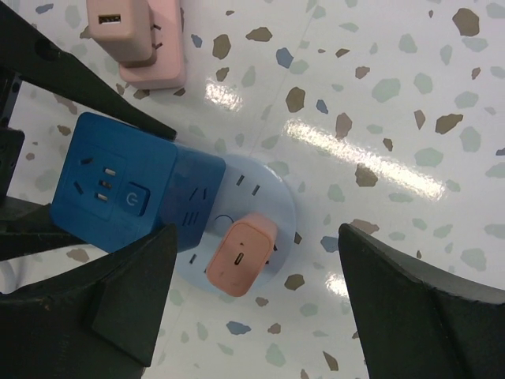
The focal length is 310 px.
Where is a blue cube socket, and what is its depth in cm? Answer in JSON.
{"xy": [130, 181], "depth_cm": 13.9}
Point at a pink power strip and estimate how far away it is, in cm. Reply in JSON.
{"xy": [167, 73], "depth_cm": 21.7}
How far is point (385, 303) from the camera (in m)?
0.092
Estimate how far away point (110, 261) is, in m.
0.097
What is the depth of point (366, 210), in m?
0.233
